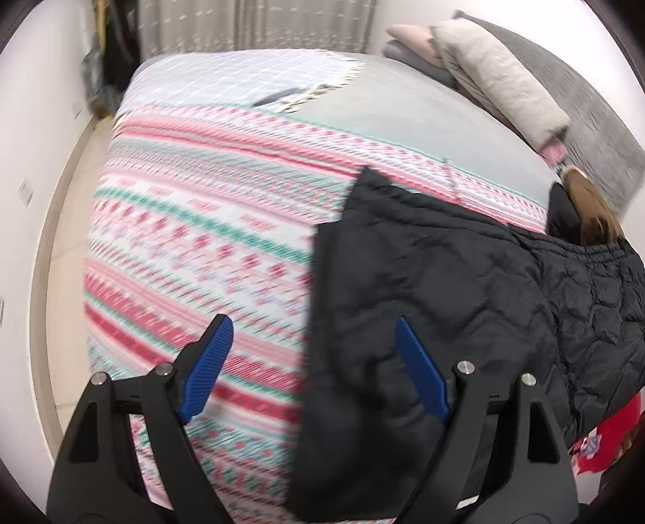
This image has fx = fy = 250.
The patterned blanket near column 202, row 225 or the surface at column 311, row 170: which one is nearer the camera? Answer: The patterned blanket near column 202, row 225 is closer.
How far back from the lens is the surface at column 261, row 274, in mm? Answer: I'd estimate 229 mm.
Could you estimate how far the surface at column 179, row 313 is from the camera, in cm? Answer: 19.1 cm.
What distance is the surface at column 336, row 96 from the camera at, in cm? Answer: 54.8 cm, roughly.
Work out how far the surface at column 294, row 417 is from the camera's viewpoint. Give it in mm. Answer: Roughly 162 mm from the viewpoint.
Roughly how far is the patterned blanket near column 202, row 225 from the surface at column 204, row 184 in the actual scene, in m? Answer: It comes to 0.069 m.
